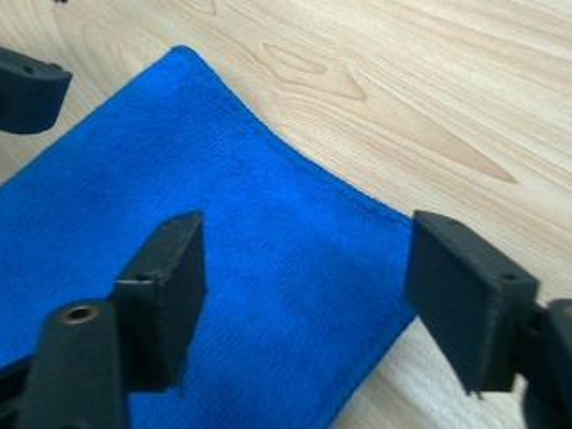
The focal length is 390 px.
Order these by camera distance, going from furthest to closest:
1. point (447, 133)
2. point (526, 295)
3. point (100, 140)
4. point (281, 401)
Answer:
1. point (447, 133)
2. point (100, 140)
3. point (281, 401)
4. point (526, 295)

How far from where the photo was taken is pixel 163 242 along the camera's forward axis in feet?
0.263

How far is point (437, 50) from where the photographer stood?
19.1 cm

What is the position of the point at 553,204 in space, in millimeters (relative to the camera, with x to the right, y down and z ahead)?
(104, -4, 153)

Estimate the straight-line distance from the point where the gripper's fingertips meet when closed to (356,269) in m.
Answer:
0.034

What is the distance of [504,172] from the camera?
16.0 cm

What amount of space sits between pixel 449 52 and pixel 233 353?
170 mm

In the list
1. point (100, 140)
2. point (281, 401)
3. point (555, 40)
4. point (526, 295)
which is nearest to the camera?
point (526, 295)

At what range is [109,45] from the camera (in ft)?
0.672

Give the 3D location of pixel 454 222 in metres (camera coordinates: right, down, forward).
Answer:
(0.039, 0.002, 0.091)

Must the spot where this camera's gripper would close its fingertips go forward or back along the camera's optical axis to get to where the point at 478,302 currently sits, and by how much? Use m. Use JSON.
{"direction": "back", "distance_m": 0.042}

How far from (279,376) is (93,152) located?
108 mm

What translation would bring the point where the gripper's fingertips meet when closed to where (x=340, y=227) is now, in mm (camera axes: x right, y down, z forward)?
(15, -1, 34)

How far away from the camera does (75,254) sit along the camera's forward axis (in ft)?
0.473

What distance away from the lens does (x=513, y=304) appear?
0.067 metres

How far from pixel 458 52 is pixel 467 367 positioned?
166 mm

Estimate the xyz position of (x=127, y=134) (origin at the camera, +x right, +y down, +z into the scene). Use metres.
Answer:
(-0.063, -0.032, 0.152)

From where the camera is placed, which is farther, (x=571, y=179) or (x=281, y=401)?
(x=571, y=179)

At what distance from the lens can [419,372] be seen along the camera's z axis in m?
0.129

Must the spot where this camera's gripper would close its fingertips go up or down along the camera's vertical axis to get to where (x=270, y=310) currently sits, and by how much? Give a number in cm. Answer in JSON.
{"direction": "down", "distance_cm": 2.4}

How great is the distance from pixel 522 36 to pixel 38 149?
0.239 metres

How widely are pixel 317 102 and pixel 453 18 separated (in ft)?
0.290

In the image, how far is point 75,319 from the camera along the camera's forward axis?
0.063m

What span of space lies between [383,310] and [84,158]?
12.5 cm

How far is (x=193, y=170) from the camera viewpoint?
0.517 feet

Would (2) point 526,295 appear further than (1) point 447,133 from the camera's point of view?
No
